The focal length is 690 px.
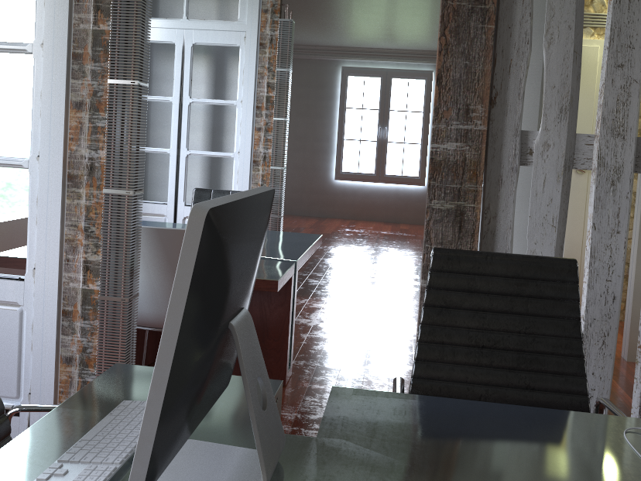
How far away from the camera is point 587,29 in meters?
5.46

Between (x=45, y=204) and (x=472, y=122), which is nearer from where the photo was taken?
(x=472, y=122)

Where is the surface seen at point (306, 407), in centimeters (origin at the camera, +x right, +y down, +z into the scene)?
(-7, 82, 347)

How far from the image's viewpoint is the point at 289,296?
3676mm

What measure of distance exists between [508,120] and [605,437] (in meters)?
1.13

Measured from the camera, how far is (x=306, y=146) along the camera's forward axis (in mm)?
12110

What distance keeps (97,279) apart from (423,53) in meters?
9.92

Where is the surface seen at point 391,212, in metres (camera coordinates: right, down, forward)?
(1.25, -0.49, 12.07)

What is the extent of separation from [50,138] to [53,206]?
25cm

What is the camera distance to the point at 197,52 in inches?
232

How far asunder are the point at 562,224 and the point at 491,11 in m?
0.74

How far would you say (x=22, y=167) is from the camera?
2.59 metres

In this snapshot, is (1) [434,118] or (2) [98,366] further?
(2) [98,366]

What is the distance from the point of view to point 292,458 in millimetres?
1287

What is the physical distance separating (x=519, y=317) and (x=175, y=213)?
419 centimetres

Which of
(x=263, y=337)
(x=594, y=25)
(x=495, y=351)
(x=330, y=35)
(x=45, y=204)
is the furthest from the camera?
(x=330, y=35)

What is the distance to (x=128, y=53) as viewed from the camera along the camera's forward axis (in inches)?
96.8

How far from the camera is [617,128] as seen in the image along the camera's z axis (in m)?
2.22

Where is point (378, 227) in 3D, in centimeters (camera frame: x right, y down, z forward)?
(94, -22, 1124)

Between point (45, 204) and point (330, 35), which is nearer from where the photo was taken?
point (45, 204)

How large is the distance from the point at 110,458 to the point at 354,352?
3.30 meters

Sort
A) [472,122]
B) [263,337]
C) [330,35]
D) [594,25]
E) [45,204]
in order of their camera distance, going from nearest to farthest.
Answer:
[472,122]
[45,204]
[263,337]
[594,25]
[330,35]

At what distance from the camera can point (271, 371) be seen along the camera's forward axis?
3.76 meters
